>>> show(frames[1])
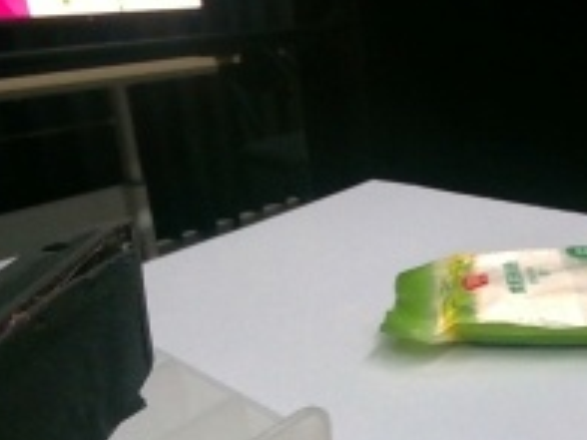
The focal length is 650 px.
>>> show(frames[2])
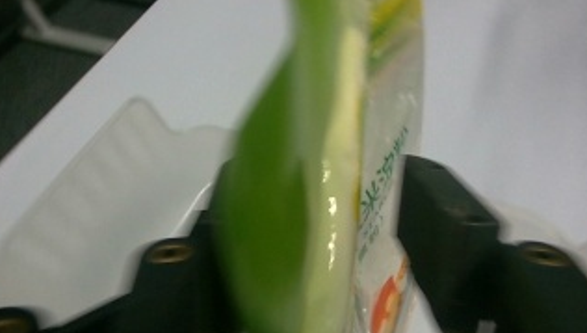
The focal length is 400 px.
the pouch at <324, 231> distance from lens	0.2 feet
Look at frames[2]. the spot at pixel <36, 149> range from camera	1.1 feet
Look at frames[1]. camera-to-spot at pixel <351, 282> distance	1.7 feet
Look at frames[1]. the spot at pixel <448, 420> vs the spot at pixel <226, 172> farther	the spot at pixel <226, 172>
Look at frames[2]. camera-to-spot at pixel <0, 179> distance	1.1 feet
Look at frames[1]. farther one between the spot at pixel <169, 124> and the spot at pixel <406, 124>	the spot at pixel <169, 124>
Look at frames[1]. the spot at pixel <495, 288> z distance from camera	1.4 feet
